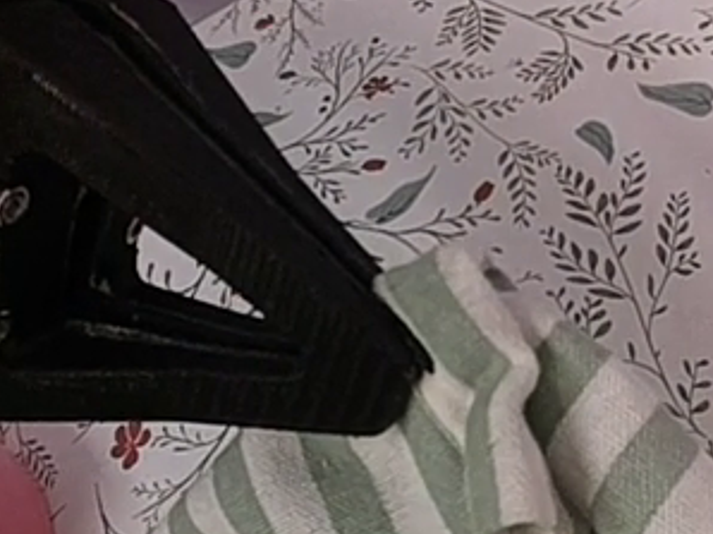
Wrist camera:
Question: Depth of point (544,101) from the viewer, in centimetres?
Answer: 31.8

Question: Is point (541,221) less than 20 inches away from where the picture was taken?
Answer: yes

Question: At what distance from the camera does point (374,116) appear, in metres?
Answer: 0.346

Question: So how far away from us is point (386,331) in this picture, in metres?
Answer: 0.112

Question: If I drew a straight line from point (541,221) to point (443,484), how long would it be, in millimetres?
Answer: 184

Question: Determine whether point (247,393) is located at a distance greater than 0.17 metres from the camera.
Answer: no

